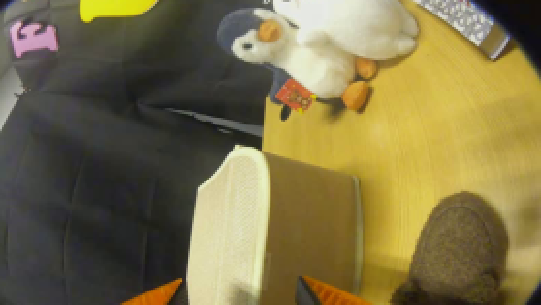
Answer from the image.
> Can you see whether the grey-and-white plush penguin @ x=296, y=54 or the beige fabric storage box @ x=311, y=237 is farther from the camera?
grey-and-white plush penguin
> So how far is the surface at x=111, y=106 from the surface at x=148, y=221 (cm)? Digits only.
64.7
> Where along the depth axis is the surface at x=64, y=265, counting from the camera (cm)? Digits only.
51.4
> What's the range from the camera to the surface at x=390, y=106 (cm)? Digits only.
27.3
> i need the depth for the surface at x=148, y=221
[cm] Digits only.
76.4
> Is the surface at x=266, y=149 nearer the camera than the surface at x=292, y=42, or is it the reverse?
surface at x=292, y=42
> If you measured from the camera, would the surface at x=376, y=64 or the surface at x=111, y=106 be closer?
surface at x=376, y=64
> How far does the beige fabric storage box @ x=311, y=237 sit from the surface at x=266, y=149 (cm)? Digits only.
50.7
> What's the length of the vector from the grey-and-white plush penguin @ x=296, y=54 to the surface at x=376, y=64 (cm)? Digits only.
12.8
